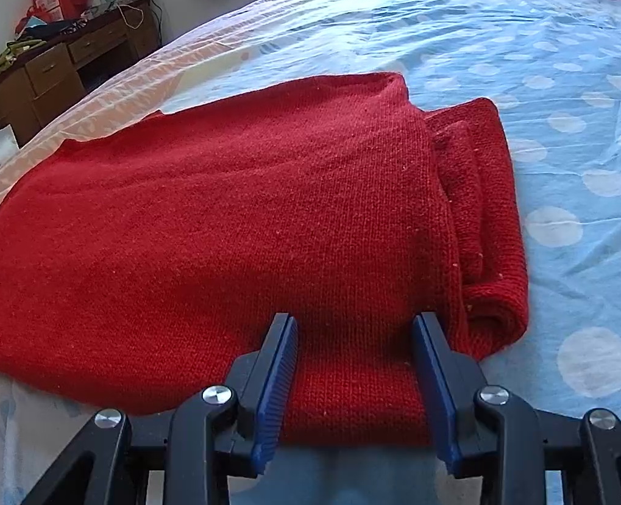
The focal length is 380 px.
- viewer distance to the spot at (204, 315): 130mm.
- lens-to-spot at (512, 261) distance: 119mm.
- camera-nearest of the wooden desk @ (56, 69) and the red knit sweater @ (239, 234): The red knit sweater.
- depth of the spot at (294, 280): 125mm.
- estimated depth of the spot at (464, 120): 175mm.
